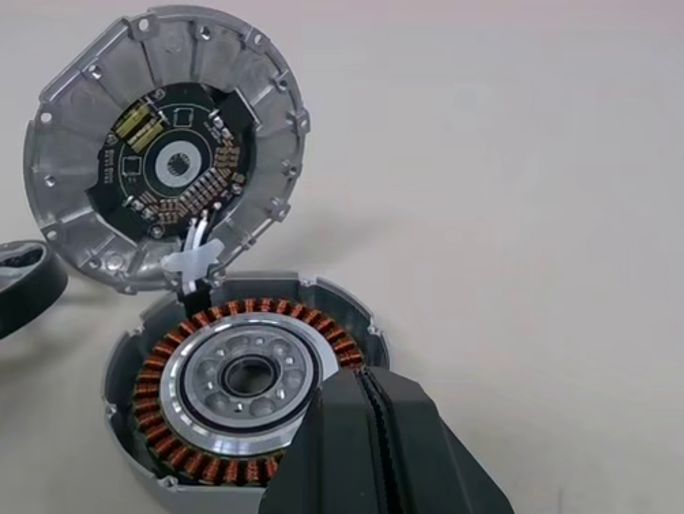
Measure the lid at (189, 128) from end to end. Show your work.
Real size: about 9.0 cm
Edges: (52, 246), (279, 52)
Size in the image = sqrt((279 - 52)^2 + (246 - 52)^2) = 299 px
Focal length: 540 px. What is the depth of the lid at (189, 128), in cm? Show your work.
Depth = focal length * real size / size in the image = 540 * 9.0 / 299 = 16.3 cm
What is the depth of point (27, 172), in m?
0.142
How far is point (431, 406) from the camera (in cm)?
7.5
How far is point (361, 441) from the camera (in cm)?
7.1
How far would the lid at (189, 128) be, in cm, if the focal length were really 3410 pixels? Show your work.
Depth = focal length * real size / size in the image = 3410 * 9.0 / 299 = 102.6 cm
